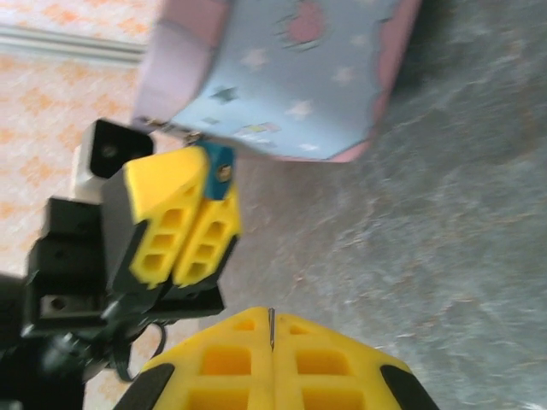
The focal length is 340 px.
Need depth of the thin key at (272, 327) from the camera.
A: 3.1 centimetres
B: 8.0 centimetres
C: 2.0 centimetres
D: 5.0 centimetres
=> B
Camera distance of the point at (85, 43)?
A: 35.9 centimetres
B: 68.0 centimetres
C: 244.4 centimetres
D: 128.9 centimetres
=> B
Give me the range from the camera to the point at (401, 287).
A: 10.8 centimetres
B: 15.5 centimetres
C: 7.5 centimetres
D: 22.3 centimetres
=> B
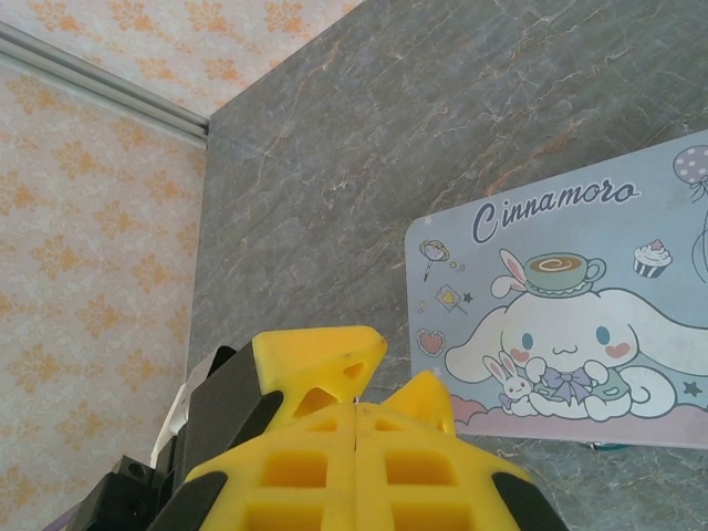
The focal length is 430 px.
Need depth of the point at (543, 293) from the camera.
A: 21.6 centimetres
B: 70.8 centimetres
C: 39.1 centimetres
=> A
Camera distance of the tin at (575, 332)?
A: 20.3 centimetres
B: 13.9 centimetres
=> A
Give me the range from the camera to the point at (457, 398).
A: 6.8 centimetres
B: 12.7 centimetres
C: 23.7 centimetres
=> C
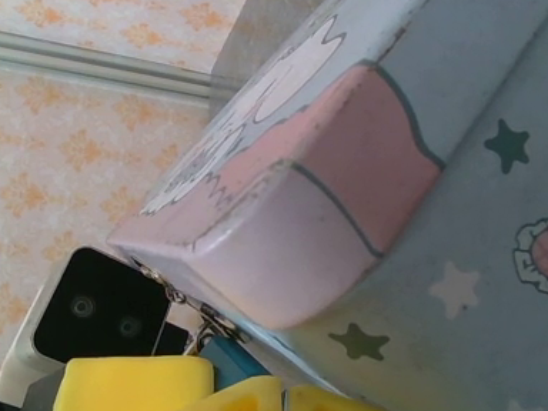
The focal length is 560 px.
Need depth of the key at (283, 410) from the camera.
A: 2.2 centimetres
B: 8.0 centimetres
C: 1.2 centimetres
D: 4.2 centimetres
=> B
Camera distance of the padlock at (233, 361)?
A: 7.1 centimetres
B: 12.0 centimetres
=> B
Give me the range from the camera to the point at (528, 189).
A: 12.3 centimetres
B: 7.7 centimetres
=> B
